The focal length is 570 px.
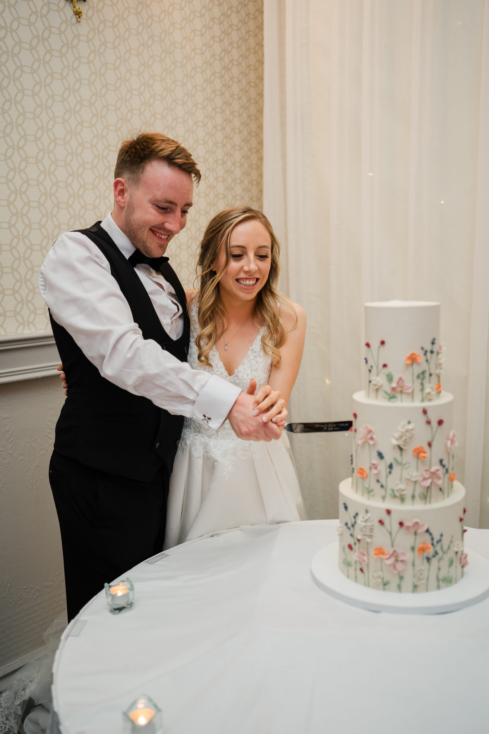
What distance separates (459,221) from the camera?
2123 millimetres

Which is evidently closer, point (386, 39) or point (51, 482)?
point (51, 482)

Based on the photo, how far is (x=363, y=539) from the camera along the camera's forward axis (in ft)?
3.87

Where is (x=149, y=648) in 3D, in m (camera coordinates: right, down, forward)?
(-0.19, 0.55, 1.11)

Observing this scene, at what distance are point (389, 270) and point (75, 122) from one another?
1427mm

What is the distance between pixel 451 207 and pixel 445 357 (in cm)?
56

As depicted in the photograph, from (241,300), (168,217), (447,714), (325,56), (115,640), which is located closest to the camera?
(447,714)

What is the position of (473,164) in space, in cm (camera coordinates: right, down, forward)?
(84, -74, 207)

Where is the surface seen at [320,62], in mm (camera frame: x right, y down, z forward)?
(338, -1355, 2527)

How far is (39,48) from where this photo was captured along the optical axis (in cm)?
218

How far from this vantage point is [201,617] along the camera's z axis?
3.90ft

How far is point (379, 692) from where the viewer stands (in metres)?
0.94

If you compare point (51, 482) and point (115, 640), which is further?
point (51, 482)

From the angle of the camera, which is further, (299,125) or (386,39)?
(299,125)

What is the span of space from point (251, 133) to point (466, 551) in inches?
97.5

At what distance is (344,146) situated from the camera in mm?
2465

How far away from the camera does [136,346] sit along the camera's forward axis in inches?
56.5

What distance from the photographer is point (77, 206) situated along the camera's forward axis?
7.73 ft

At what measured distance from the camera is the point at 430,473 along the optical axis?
3.75 ft

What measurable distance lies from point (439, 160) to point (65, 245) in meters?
1.44

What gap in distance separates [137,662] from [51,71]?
2.13 m

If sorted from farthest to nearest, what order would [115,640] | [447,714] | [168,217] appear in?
[168,217], [115,640], [447,714]

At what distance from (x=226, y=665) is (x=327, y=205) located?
212cm
